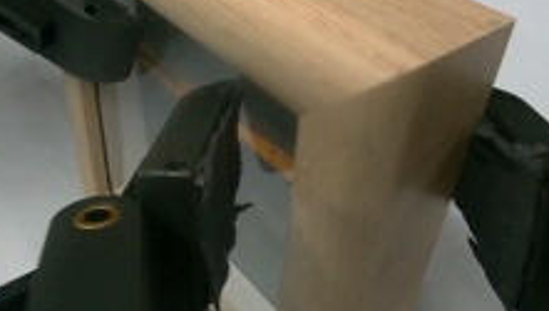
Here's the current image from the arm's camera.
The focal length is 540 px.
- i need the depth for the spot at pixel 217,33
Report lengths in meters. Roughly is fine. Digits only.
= 0.08
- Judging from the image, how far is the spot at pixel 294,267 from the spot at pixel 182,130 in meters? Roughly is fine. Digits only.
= 0.03
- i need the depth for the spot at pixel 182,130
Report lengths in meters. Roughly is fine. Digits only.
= 0.08
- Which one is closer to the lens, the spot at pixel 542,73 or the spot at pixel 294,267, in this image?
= spot at pixel 294,267
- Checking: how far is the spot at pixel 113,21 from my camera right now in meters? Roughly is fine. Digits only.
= 0.11
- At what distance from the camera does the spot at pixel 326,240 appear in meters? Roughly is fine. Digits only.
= 0.08
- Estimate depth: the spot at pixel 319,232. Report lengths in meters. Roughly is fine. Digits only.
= 0.08
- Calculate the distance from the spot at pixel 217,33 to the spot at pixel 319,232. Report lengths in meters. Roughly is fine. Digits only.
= 0.03
